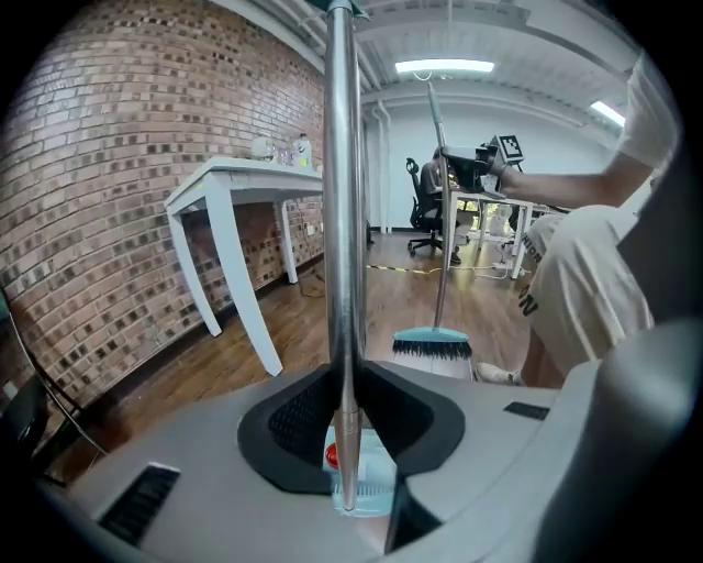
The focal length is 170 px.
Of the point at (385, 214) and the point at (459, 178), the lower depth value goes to the point at (459, 178).
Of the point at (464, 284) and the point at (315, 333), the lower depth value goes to the point at (315, 333).
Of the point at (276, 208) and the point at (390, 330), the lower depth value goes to the point at (390, 330).
